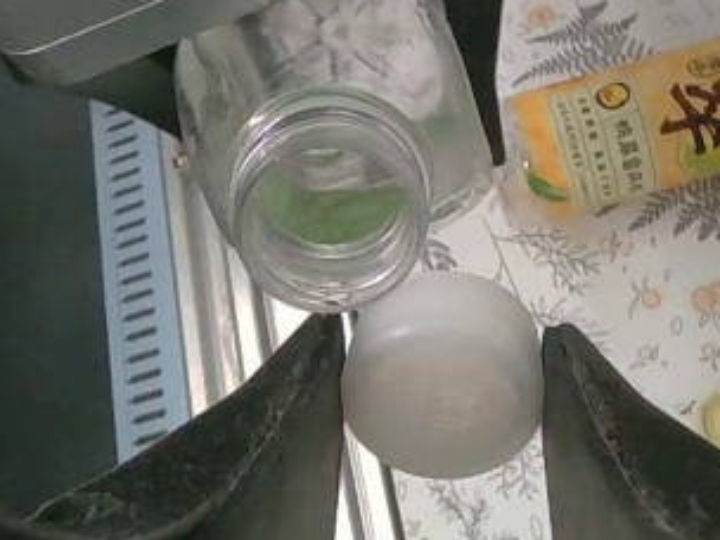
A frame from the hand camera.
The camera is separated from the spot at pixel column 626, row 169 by 15.9 inches.
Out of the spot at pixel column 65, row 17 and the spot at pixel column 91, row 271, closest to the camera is the spot at pixel column 65, row 17.
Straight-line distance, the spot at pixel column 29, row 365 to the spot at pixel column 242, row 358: 4.8 inches.
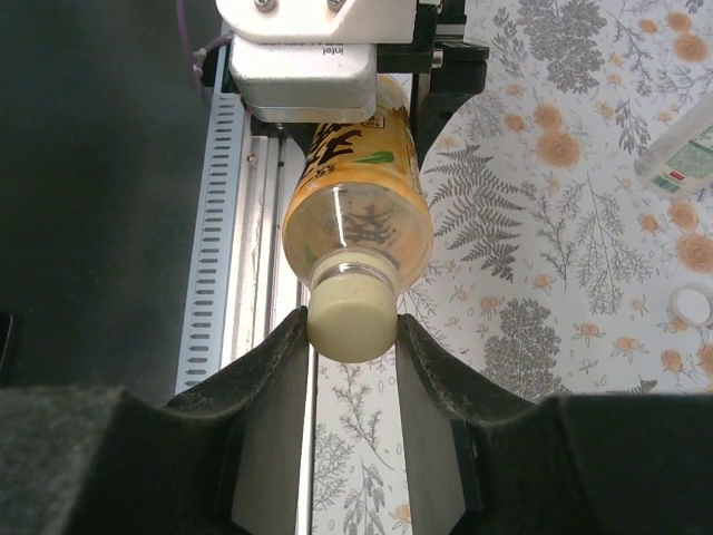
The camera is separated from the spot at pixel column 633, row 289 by 16.8 inches.
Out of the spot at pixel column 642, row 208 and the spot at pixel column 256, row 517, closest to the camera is the spot at pixel column 256, row 517.
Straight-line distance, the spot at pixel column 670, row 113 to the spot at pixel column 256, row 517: 23.3 inches.
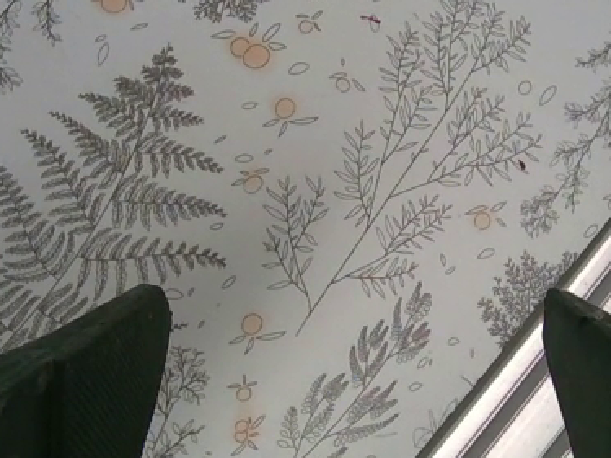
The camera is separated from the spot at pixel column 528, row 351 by 10.7 inches.
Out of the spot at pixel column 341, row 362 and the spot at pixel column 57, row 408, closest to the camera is the spot at pixel column 57, row 408.
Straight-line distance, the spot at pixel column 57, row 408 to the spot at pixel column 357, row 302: 7.0 inches.
